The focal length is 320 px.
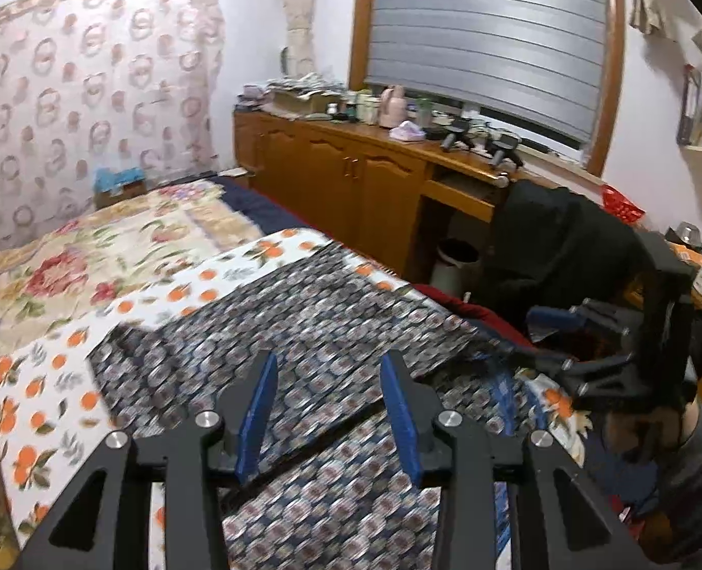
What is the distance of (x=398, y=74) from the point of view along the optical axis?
1530 mm

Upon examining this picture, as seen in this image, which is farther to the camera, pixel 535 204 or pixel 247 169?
pixel 247 169

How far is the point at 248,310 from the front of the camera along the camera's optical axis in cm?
32.0

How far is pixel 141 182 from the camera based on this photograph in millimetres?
1455

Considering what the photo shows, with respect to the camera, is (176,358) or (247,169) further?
(247,169)

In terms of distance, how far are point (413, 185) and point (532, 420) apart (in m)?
1.178

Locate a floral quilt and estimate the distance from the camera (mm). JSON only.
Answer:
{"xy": [93, 255], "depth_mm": 798}

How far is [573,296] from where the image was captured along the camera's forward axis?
0.593m

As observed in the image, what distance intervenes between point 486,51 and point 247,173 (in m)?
1.776

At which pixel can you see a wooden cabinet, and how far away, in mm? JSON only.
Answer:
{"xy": [359, 184], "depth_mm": 1473}

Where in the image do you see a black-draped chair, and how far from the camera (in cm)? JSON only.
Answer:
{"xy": [564, 245], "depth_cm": 58.6}

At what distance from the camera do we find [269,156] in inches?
73.51

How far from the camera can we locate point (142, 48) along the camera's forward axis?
3.787 feet

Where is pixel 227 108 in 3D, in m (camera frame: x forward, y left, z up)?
(1.857, 0.861, 1.254)

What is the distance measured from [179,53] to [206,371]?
2101 millimetres

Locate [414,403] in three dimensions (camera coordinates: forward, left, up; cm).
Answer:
(8.4, -1.8, -3.4)

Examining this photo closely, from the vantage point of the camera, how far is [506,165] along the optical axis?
3.731ft

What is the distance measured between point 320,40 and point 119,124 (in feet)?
4.656

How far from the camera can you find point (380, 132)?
1.408 metres

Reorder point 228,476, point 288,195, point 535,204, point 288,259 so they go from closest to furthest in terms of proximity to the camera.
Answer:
1. point 228,476
2. point 288,259
3. point 535,204
4. point 288,195
